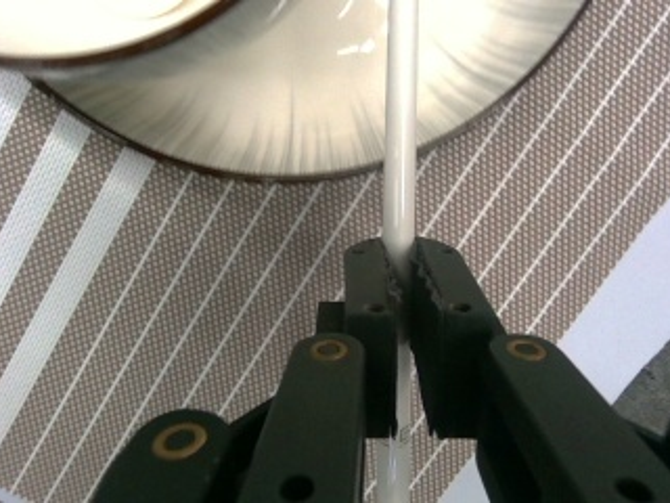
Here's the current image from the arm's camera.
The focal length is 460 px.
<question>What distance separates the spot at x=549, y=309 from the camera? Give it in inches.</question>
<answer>6.2</answer>
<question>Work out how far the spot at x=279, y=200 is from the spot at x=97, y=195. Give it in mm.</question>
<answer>61</answer>
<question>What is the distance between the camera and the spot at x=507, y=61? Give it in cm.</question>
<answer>12.1</answer>
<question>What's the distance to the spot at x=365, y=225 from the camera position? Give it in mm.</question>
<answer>155</answer>
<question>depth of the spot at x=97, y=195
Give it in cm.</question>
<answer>15.6</answer>
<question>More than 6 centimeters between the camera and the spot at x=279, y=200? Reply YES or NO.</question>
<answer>YES.</answer>
